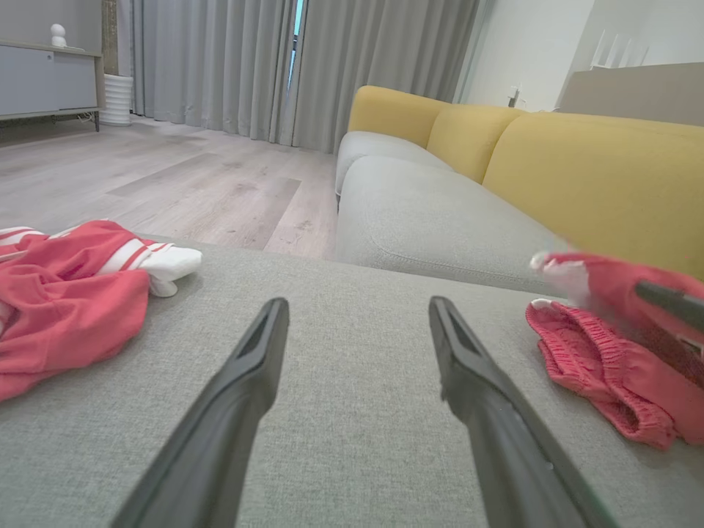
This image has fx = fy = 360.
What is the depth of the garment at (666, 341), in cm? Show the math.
Physical size ≈ 12.0 cm
Edges: (645, 442), (681, 274)
Size in pixels = √((681 − 645)² + (442 − 274)²) = 172 px
Depth = focal length × physical size ÷ size in pixels = 360 × 12.0 ÷ 172 = 25.1 cm
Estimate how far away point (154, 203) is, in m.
1.494
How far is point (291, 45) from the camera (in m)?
3.171
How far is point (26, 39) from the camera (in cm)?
205.7
